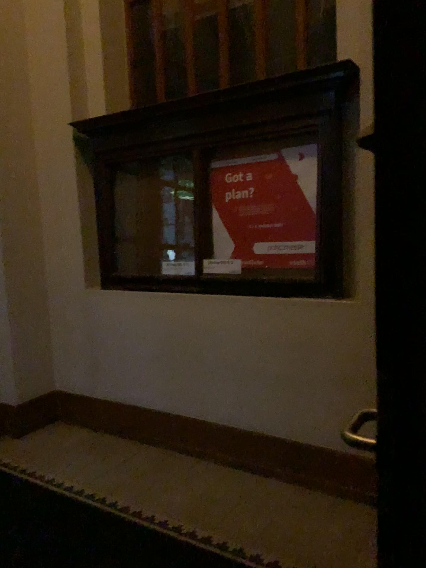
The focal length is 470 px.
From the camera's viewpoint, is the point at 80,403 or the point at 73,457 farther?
the point at 80,403

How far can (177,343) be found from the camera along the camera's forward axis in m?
2.83

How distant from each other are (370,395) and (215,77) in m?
2.21

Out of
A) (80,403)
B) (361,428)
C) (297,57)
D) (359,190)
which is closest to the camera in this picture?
(361,428)

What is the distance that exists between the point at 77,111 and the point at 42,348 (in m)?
1.66

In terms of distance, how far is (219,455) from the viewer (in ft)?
8.82

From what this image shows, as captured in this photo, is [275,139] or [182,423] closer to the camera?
[275,139]

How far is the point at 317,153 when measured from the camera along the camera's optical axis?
2326 millimetres

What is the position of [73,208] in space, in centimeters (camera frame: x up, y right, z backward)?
(47, -95, -321)

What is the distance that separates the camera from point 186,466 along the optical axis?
264cm

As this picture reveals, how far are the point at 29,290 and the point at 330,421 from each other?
215 centimetres

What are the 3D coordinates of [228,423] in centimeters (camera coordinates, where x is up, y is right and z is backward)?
(-83, 9, -268)

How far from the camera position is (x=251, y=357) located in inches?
101

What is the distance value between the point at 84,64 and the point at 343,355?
2.43 meters

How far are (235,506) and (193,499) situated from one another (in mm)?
217

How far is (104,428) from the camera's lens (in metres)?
3.17

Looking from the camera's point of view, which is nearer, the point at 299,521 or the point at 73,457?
the point at 299,521

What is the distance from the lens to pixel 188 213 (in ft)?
9.27

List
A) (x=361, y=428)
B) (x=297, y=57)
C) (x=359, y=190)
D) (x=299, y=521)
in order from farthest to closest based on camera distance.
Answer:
(x=297, y=57), (x=359, y=190), (x=299, y=521), (x=361, y=428)

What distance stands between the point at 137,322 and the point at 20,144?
56.0 inches

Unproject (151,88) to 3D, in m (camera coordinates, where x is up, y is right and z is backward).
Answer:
(1.30, -0.42, -3.24)

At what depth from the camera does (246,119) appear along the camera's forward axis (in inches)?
97.3

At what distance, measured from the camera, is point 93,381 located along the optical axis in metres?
3.27
